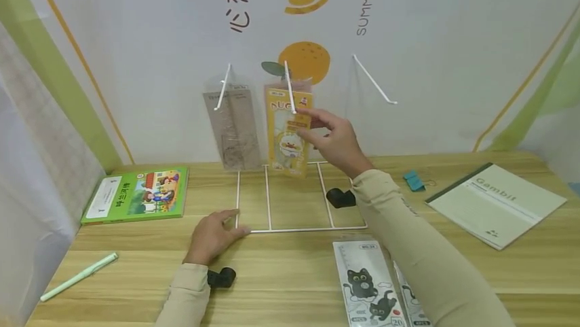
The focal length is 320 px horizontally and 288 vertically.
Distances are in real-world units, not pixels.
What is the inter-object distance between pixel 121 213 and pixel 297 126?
1.393 feet

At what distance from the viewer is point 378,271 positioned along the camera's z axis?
0.557 meters

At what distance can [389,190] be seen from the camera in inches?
18.07

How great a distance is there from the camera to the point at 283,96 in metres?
0.551

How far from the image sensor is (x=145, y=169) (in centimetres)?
75.0

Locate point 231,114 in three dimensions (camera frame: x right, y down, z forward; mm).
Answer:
(-106, -99, 569)

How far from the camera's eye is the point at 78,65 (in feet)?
1.636

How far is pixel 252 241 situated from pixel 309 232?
111 mm

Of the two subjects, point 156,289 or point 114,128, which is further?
point 114,128

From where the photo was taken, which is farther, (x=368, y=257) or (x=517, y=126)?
(x=517, y=126)

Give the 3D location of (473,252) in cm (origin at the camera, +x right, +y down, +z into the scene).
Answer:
(30.7, 16.7, 59.3)

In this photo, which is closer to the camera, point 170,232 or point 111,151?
point 170,232

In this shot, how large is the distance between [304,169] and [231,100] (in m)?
0.204

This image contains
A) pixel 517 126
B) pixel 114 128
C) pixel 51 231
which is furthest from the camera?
pixel 517 126

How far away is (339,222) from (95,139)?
21.83 inches

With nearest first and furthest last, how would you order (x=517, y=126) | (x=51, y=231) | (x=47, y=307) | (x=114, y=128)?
(x=47, y=307)
(x=51, y=231)
(x=114, y=128)
(x=517, y=126)

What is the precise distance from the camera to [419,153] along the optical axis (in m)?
0.776

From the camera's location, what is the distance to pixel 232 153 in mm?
641

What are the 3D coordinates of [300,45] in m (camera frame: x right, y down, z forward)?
(0.017, -0.235, 0.573)

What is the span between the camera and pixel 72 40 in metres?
0.461

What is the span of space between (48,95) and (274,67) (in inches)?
16.59

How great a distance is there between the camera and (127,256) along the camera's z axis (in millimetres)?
571

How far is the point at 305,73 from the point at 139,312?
554 millimetres
